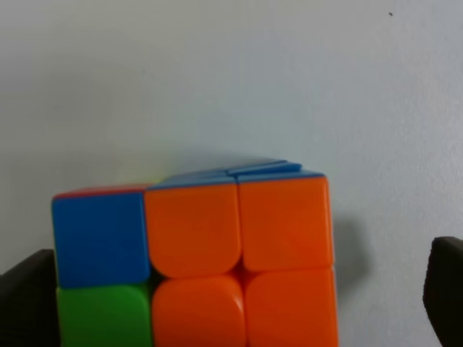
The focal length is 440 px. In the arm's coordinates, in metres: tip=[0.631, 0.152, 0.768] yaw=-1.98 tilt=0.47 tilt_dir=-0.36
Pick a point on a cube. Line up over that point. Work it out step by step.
Cube: pixel (239, 246)
Going straight down, the gripper lands at: (247, 276)
Gap right in the picture ≈ -0.002 m
Gap up in the picture ≈ 0.011 m
Picture right, in the arm's axes = (cos(yaw), sin(yaw)) = (cos(-1.98), sin(-1.98)) = (-0.398, -0.917)
Picture up, in the arm's axes = (-sin(yaw), cos(yaw)) = (0.917, -0.398)
Move = gap right × picture right + gap up × picture up = -0.002 × (-0.398, -0.917) + 0.011 × (0.917, -0.398) = (0.011, -0.003) m
Goal = tip + move = (0.631, 0.152) + (0.011, -0.003) = (0.642, 0.149) m
Length of the move = √(0.011² + (-0.003)²) = 0.011 m
Already lined up (within 0.02 m)? 0.011 < 0.02, so yes
